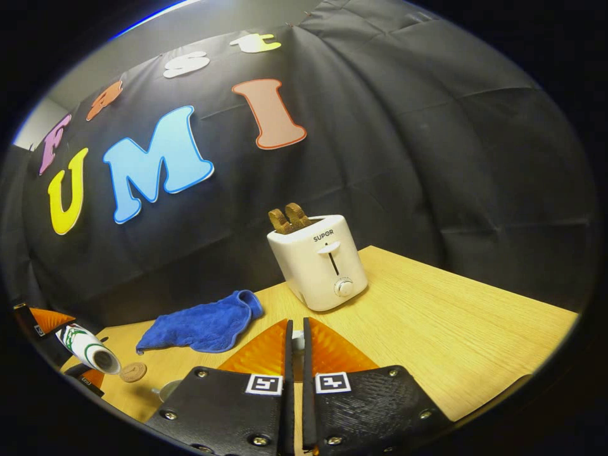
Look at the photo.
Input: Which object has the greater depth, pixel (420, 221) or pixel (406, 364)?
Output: pixel (420, 221)
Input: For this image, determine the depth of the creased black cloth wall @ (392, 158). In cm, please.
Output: 48.9
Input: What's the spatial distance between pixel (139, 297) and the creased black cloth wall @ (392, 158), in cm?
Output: 87.1
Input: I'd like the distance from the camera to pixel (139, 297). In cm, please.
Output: 42.7
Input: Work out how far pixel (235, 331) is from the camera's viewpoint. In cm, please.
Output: 29.8
